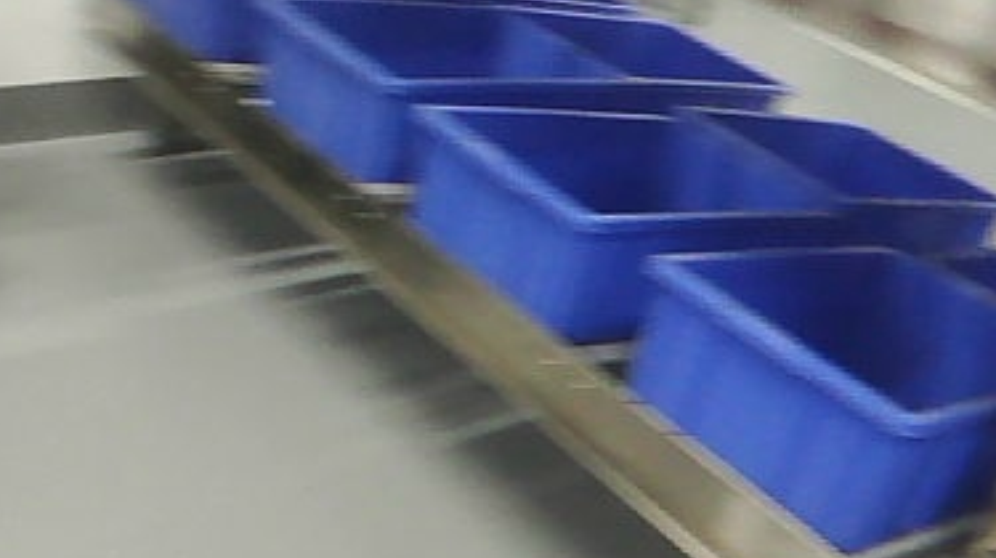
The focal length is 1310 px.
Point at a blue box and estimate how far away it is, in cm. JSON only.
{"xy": [551, 203], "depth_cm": 148.2}
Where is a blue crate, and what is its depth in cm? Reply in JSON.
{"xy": [739, 349], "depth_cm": 134.3}
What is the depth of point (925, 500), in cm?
133.1
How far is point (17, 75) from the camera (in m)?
2.33
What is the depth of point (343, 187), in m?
1.79
